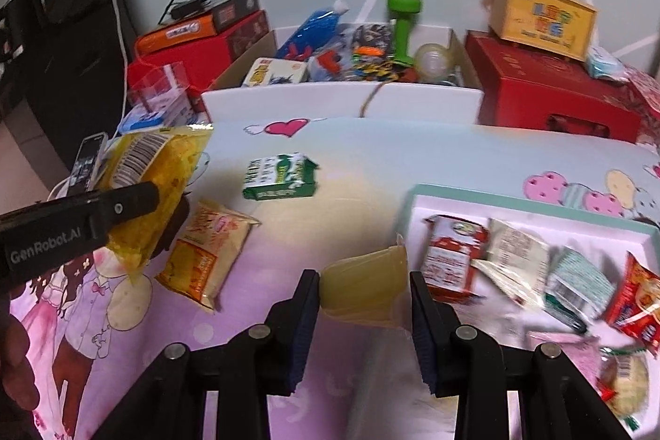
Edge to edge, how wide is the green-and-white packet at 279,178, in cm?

Around 4.6 centimeters across.

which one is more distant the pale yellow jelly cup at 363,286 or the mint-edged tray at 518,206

The mint-edged tray is deeper.

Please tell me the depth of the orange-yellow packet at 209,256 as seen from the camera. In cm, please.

Around 21.0 centimeters.

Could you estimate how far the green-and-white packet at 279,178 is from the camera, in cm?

Maybe 26.7 centimeters.

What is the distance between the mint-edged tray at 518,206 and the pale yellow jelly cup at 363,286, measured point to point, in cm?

It comes to 19.4 centimeters.

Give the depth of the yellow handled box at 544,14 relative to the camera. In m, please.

The depth is 0.372 meters.

